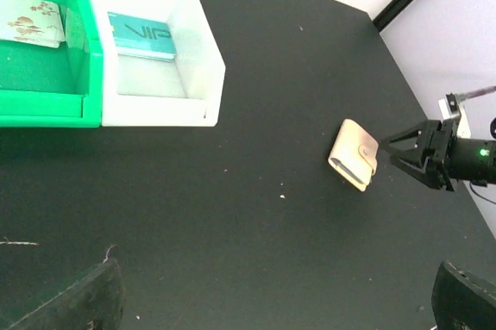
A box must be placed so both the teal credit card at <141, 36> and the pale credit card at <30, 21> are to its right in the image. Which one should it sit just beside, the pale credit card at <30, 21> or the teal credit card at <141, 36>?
The pale credit card.
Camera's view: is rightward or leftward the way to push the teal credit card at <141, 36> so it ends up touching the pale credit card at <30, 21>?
Leftward.
